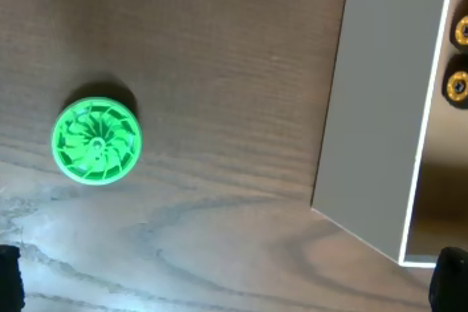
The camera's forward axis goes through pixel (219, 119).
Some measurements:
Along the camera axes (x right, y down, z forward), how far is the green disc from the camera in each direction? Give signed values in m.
(-0.071, 0.012, 0.249)
